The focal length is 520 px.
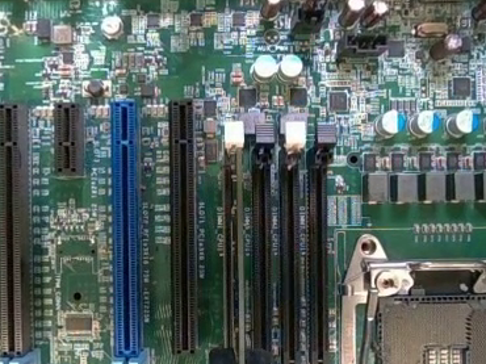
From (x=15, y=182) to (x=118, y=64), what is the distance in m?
0.057

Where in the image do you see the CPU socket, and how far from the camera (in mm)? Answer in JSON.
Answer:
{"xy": [449, 360], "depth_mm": 192}

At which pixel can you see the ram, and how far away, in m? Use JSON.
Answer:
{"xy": [232, 257], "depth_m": 0.189}

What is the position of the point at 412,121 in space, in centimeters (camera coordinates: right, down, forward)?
(6.2, -2.2, 19.8)

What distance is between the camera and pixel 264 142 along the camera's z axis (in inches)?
6.91

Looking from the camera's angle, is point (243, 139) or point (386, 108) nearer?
point (243, 139)

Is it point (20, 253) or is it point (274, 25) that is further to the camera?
point (274, 25)

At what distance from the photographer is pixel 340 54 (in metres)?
0.197

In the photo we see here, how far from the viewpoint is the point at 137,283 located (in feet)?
0.591

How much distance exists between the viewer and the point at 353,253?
19.3 cm

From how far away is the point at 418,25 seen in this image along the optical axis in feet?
0.662

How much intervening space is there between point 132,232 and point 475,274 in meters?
0.127

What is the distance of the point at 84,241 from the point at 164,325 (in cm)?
4.3

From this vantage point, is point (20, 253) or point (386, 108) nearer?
point (20, 253)

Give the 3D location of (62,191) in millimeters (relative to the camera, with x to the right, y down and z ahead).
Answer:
(-67, 3, 188)

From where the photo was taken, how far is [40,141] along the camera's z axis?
18.9 cm

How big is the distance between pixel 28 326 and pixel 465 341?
161 millimetres

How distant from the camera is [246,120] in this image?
0.191m

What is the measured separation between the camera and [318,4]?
0.586 feet
